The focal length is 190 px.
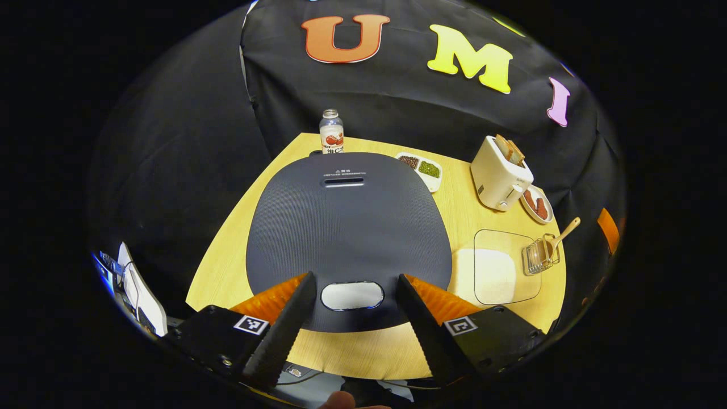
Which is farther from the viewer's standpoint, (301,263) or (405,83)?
(405,83)

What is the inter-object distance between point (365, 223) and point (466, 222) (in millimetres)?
332

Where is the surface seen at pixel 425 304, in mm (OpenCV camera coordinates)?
(39, 70, 94)

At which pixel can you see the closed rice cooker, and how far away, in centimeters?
(346, 227), 16.4 centimeters

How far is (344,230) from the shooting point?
0.162 meters

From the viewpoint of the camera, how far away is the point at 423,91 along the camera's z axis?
1.570ft

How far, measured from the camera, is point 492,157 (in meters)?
0.380

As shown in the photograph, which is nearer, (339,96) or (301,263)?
(301,263)

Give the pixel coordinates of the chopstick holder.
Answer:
[537, 257]

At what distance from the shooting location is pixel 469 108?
0.485m

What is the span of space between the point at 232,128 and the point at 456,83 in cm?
88.3

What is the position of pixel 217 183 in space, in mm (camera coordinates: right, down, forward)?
(-642, -114, 607)

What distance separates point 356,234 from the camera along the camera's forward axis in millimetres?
160

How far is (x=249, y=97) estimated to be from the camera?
525mm

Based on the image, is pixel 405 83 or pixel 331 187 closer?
pixel 331 187

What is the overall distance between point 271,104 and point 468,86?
0.782 meters

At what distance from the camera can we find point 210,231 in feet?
2.119

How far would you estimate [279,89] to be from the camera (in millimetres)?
531

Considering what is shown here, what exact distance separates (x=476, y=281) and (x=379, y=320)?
0.860 feet
